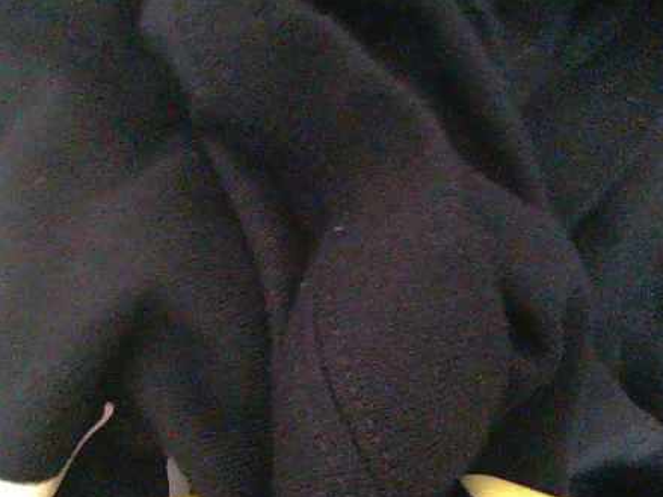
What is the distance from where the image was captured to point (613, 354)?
0.114 metres

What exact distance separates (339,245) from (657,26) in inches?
2.81

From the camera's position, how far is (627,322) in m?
0.116

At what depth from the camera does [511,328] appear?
89 millimetres

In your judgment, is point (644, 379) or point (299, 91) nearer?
point (299, 91)

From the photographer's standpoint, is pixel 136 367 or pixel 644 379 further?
pixel 644 379

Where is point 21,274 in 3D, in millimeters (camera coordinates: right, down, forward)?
(-45, 4, 85)

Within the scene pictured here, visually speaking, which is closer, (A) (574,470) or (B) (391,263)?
(B) (391,263)

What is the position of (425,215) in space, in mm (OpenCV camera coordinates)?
(12, -4, 79)

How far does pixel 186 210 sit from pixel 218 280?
12mm

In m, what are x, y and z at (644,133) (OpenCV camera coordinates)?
(0.055, -0.020, 0.105)

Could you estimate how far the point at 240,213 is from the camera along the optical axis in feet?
0.280

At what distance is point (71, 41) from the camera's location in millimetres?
105

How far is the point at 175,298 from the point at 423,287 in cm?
3.3

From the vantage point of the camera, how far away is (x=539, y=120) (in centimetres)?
10.8

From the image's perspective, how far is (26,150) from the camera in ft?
0.311

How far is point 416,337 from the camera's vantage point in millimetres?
74

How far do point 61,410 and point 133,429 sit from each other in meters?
0.012

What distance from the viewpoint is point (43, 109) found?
0.099 meters

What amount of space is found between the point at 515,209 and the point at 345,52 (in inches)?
1.41

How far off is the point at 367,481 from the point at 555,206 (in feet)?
0.205
